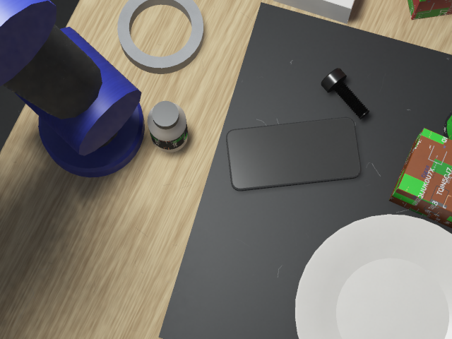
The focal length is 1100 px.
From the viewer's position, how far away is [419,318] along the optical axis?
127.2 centimetres

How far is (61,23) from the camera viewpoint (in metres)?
1.994

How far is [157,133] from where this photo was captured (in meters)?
1.255

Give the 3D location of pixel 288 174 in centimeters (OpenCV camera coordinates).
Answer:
(7.4, 0.6, 130.6)

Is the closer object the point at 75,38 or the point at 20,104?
the point at 75,38

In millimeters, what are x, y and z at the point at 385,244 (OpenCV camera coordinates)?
(187, 87, 1286)

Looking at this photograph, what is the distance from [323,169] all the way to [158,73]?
0.232 meters

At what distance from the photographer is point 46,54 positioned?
0.935 meters

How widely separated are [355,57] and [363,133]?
97mm

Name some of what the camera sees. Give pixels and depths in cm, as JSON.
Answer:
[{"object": "bolt", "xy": [344, 92], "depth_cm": 131.4}]

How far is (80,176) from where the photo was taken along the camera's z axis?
1.311 meters

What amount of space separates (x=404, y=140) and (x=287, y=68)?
0.166 metres

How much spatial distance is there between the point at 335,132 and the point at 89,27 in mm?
329

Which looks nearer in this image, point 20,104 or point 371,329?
point 371,329

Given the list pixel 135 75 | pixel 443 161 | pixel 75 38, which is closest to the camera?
pixel 75 38

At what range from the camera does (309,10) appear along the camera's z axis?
1356 millimetres

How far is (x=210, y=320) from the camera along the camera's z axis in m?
1.276

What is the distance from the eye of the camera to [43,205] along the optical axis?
130.8cm
